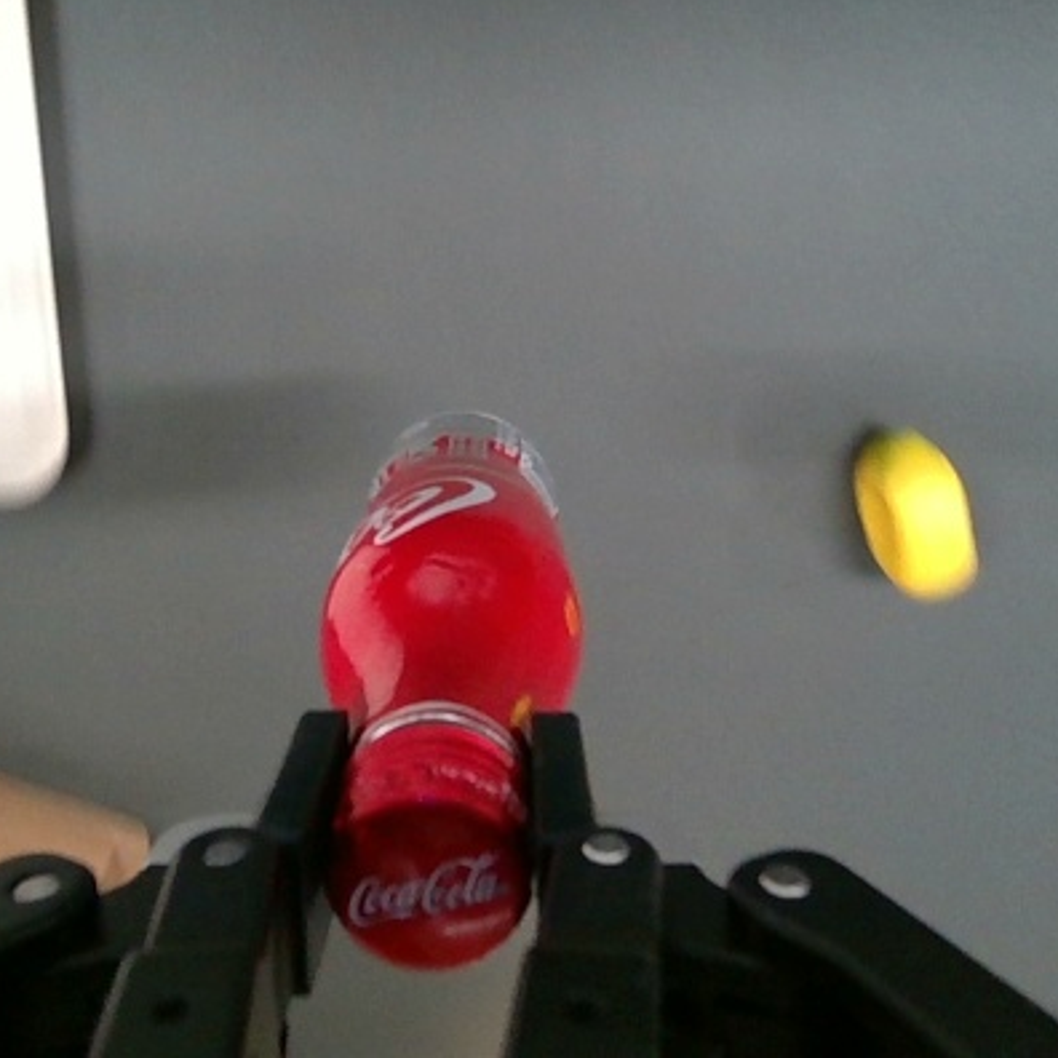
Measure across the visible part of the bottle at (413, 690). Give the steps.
Physical size ≈ 4.1 cm
Opposite edges: (329, 690), (570, 690)
Size in the image = 570 - 329 = 241 px
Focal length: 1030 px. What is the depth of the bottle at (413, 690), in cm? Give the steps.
Depth = focal length × physical size / size in the image = 1030 × 4.1 / 241 = 17.5 cm
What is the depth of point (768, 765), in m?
0.590
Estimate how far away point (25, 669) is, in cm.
53.2
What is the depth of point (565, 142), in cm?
45.8
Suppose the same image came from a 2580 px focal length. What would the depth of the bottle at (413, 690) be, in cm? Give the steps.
Depth = focal length × physical size / size in the image = 2580 × 4.1 / 241 = 43.9 cm
